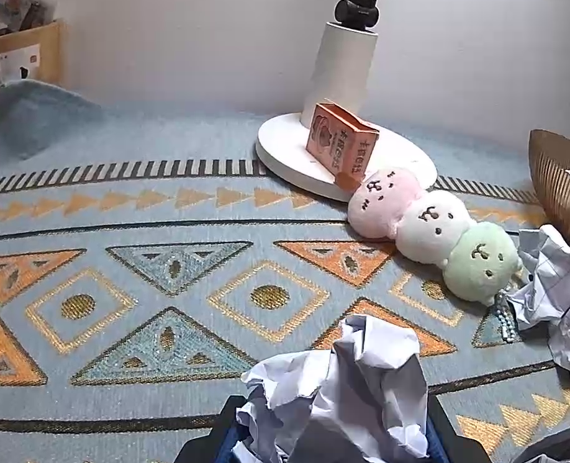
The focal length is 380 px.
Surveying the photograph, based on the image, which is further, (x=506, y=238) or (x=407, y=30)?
(x=407, y=30)

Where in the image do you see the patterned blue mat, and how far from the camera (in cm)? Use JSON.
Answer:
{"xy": [86, 301], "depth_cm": 17.2}

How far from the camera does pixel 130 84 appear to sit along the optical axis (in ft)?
1.13

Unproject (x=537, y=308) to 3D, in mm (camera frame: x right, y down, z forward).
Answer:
(144, 39, 180)

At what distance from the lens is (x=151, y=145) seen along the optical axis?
1.033 ft

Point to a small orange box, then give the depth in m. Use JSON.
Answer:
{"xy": [344, 149], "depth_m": 0.256}

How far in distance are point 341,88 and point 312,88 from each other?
2.8cm

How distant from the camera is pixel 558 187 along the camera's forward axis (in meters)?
0.25

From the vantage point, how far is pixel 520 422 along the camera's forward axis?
142 mm

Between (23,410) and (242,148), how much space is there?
0.848 feet

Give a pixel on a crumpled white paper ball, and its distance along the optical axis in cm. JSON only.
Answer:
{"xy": [341, 401], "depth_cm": 8.0}

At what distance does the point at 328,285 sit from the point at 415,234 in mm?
61

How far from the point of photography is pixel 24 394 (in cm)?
12.6

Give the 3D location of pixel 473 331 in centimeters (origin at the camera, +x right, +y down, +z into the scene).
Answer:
(10.5, 5.4, 19.0)

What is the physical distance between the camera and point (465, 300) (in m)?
0.21

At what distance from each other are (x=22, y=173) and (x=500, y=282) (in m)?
0.36

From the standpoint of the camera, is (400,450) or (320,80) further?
(320,80)

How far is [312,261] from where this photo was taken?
21.8 cm

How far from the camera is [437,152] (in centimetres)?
39.8

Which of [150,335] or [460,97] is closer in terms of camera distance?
[150,335]
